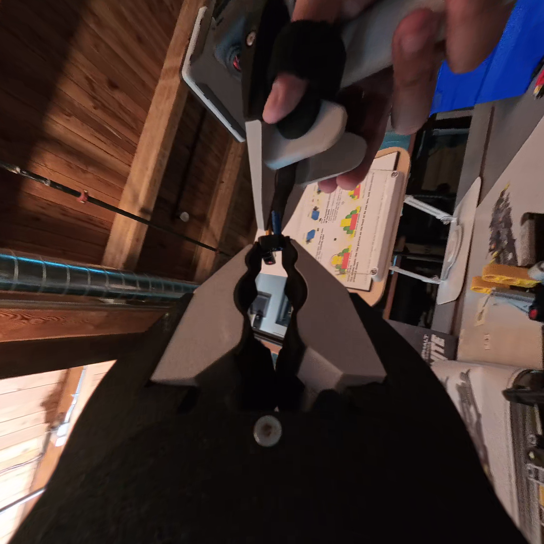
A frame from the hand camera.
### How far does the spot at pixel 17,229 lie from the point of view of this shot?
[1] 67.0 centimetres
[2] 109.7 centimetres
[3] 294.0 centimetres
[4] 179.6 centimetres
4

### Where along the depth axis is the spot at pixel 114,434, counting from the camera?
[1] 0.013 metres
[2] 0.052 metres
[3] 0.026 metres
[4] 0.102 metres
2

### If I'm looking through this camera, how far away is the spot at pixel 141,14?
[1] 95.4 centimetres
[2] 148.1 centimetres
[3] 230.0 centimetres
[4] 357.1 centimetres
3

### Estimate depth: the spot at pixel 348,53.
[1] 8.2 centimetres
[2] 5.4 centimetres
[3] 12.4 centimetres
3

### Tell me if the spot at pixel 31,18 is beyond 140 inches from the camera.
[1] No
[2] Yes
1

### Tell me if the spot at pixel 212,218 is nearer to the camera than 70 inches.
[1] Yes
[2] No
2

